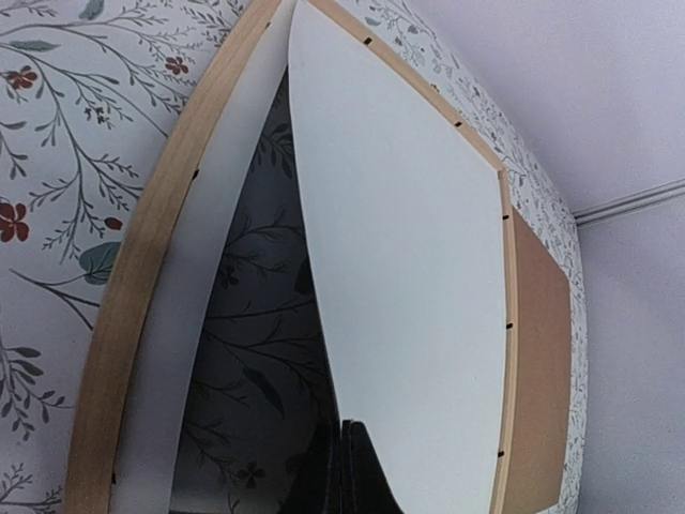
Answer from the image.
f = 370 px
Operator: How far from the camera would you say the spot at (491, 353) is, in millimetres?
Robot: 299 mm.
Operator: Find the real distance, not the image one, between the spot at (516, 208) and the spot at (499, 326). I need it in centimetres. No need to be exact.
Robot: 22 cm.
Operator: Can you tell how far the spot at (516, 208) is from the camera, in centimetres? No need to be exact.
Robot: 47 cm.
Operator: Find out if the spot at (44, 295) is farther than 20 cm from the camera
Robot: No.
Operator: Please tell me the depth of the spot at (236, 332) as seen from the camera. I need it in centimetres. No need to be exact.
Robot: 17 cm.
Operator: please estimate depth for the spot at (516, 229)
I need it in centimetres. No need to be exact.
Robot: 45 cm.
